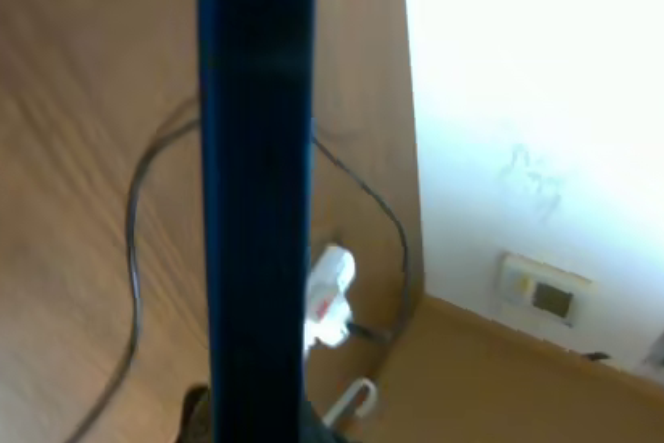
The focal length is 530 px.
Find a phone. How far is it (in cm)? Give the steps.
Pixel: (257, 165)
Endpoints: (205, 227), (308, 227)
Size in pixels = 308 - 205 = 103 px
Real size ≈ 1.1 cm
Distance from the camera = focal length · real size / size in pixels = 530 · 1.1 / 103 = 5.7 cm
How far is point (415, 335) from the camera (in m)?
1.017
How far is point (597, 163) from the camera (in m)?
0.581
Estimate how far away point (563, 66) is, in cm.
51.5
